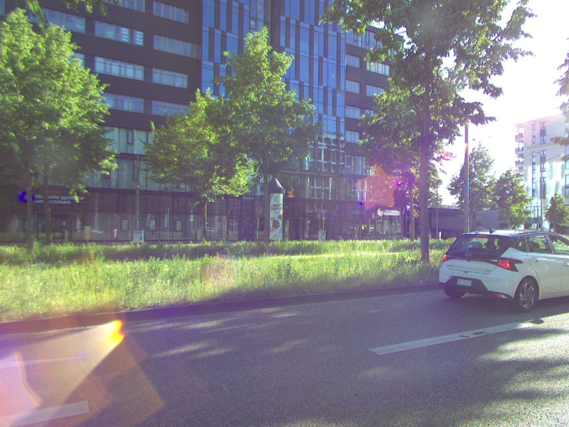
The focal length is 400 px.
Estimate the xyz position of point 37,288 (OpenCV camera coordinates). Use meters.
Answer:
(-4.01, 1.18, 6.94)

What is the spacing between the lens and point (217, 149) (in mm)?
20389

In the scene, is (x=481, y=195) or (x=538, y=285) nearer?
(x=538, y=285)

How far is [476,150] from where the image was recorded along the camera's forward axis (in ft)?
144

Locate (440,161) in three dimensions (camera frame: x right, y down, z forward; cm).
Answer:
(1004, -324, 2523)

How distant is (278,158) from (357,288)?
43.4ft

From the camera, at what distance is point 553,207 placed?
5083 centimetres

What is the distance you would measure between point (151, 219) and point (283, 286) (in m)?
37.6

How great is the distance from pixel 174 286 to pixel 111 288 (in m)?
1.02

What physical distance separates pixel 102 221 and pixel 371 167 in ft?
90.2

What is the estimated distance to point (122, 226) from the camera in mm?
41709

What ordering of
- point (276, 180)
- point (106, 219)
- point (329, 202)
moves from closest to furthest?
point (276, 180) < point (106, 219) < point (329, 202)

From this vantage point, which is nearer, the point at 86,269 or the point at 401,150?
the point at 86,269

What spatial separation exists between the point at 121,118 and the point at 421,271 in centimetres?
3857

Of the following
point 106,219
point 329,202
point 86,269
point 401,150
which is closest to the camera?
point 86,269

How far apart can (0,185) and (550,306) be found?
28.9 meters

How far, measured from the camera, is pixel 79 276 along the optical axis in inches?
323

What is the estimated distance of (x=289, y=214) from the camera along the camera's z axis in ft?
160

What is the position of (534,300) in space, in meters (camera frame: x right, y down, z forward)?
(4.96, 1.64, 7.56)

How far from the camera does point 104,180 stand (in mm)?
41057

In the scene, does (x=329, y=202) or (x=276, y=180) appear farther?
(x=329, y=202)

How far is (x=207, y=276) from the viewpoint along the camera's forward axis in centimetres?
823

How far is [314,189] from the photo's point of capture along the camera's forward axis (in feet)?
187
